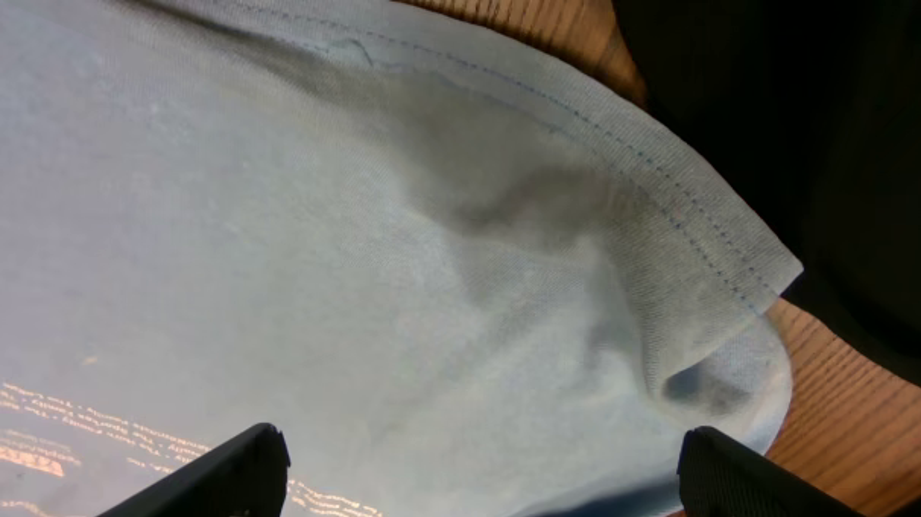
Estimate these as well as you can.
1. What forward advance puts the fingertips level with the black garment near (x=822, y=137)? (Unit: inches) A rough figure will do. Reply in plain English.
Moving straight along its axis, the tool tip reaches the level of the black garment near (x=822, y=137) after 2 in.
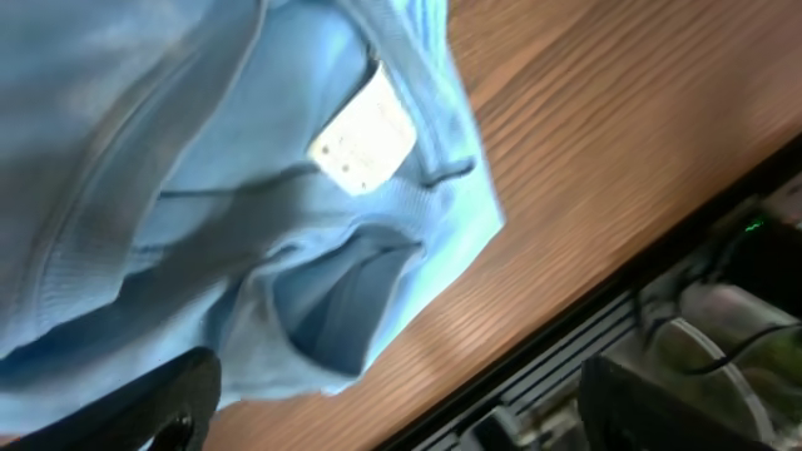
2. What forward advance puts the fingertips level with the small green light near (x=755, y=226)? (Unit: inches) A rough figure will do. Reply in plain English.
Moving straight along its axis, the tool tip reaches the level of the small green light near (x=755, y=226) after 8 in.
